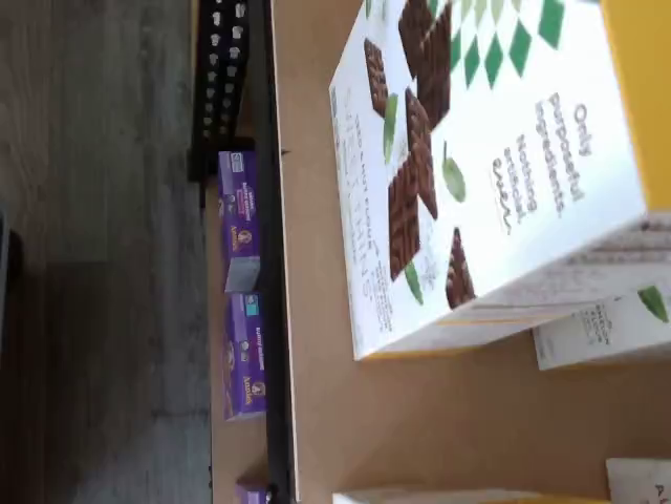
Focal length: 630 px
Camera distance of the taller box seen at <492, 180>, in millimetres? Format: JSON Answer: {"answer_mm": 160}
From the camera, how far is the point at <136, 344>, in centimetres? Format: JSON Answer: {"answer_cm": 98}
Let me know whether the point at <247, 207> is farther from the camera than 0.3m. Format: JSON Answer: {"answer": true}
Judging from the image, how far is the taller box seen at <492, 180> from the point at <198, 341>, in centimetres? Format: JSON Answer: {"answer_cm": 90}
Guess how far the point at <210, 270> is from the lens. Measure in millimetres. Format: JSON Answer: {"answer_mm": 976}
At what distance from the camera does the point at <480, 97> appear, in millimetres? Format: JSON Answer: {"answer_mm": 164}
